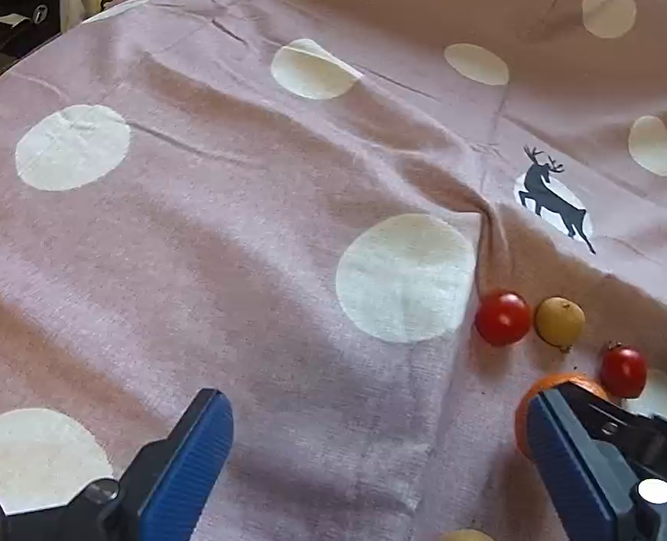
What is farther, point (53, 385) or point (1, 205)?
point (1, 205)

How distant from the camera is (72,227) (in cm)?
19.5

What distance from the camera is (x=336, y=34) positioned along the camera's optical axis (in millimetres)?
361

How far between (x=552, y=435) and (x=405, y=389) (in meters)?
0.080

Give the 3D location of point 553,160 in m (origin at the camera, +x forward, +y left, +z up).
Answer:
(0.336, -0.173, 0.089)

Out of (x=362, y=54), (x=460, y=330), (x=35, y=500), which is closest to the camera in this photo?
(x=35, y=500)

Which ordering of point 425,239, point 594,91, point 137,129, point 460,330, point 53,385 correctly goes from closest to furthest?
point 53,385, point 460,330, point 425,239, point 137,129, point 594,91

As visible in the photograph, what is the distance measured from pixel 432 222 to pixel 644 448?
0.486 feet

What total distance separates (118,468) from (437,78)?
0.357m

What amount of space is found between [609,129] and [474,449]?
340 millimetres

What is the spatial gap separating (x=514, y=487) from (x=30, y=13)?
4.304ft

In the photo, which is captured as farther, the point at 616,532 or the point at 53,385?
the point at 53,385

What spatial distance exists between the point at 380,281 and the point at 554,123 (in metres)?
0.270

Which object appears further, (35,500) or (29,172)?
(29,172)

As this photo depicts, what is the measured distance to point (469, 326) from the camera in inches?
8.11

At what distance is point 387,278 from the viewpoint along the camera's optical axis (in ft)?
0.680

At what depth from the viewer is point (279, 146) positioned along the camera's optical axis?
25.2cm

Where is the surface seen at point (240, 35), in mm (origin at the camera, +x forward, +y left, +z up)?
(319, 74, 177)

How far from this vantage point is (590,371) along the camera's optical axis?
227 millimetres

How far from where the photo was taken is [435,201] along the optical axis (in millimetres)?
234

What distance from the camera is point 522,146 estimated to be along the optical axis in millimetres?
332

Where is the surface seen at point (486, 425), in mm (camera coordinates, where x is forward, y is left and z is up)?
(194, -67, -70)

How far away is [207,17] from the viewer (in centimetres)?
32.5
